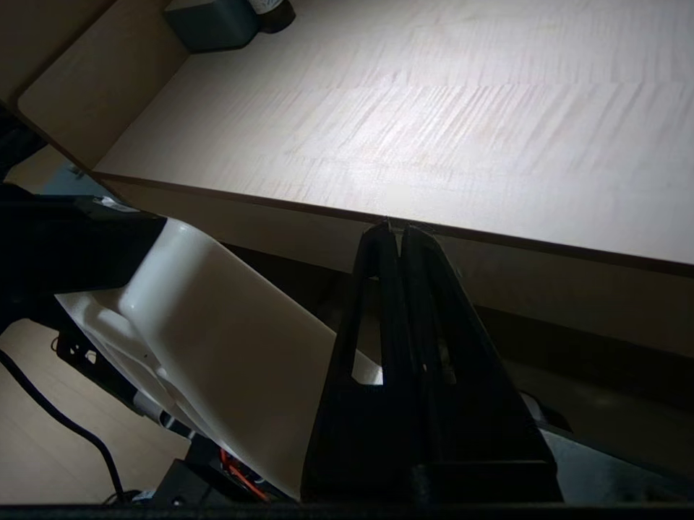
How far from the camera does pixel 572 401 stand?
0.981 m

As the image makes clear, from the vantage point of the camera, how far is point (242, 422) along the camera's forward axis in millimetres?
267

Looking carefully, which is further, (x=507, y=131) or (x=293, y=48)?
(x=293, y=48)

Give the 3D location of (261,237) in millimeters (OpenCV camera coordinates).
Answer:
(-130, -33, 715)

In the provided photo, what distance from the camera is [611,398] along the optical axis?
3.131 ft

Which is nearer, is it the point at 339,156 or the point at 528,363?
the point at 339,156

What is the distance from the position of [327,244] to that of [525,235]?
279mm

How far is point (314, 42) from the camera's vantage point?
2.490ft

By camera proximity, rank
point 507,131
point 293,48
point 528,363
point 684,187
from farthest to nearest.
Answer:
1. point 528,363
2. point 293,48
3. point 507,131
4. point 684,187

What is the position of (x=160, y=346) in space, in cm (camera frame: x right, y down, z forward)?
(-9.6, 4.5, 24.5)

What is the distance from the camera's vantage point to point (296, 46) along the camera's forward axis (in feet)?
2.547

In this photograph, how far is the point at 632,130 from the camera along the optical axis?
0.417 m

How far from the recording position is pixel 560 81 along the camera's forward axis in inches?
19.15

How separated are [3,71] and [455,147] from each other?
69.7 centimetres

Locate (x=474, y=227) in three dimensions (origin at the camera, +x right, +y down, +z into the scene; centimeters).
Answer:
(11.9, -3.1, 43.0)

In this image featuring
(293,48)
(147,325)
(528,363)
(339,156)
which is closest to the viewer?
(147,325)

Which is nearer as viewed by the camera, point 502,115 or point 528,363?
point 502,115

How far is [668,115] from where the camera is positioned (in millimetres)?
409

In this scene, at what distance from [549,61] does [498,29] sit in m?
0.102

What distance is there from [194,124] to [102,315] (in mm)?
571

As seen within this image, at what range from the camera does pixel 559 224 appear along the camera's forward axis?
0.396 metres

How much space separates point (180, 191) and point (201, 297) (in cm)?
50.1
